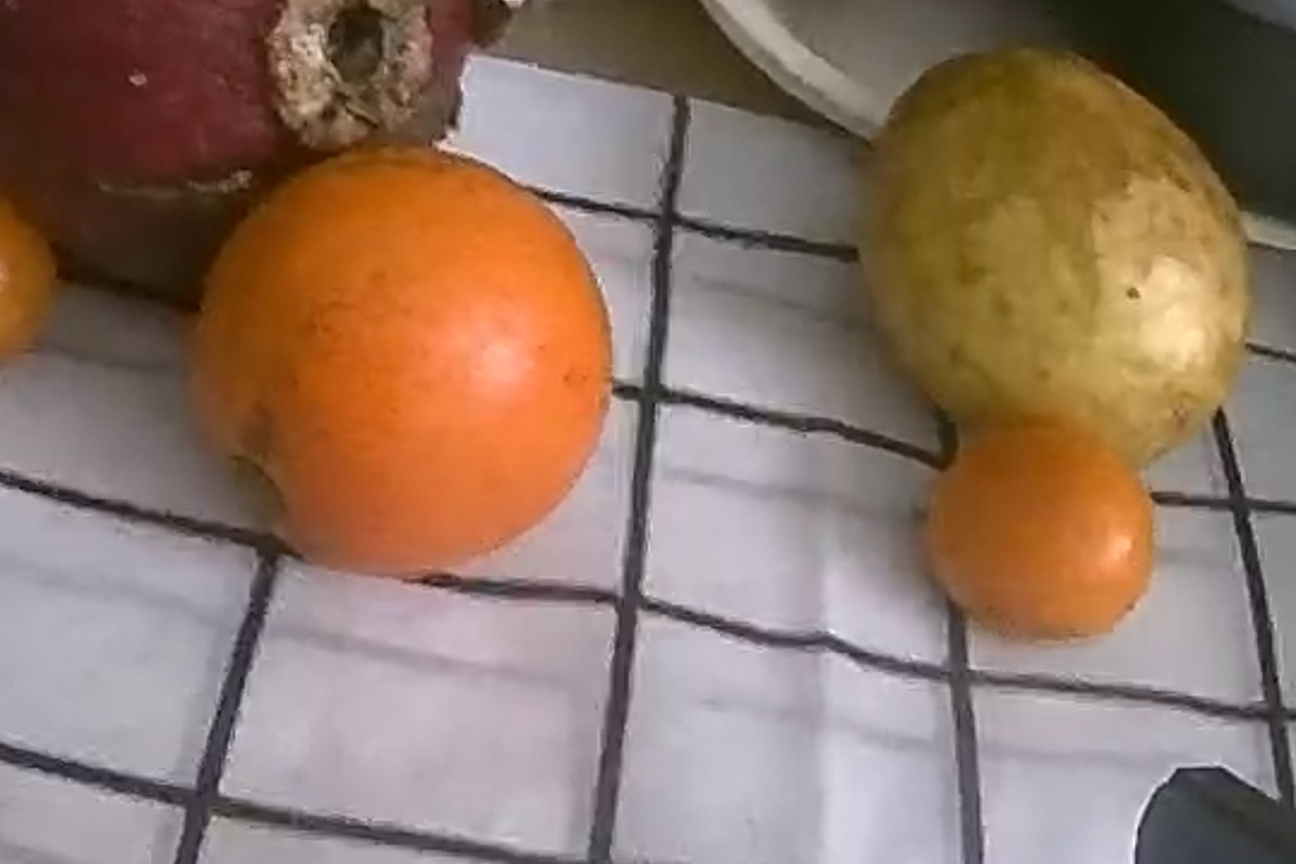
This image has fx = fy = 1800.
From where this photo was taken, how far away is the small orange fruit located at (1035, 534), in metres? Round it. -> ~0.23 m
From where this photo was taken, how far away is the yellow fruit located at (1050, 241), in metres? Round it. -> ~0.24 m
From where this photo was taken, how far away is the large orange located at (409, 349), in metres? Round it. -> ~0.20 m
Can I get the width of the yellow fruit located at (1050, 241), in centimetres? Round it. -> ~6 cm
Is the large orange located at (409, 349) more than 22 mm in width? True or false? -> True
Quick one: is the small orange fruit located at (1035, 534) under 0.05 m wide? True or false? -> True
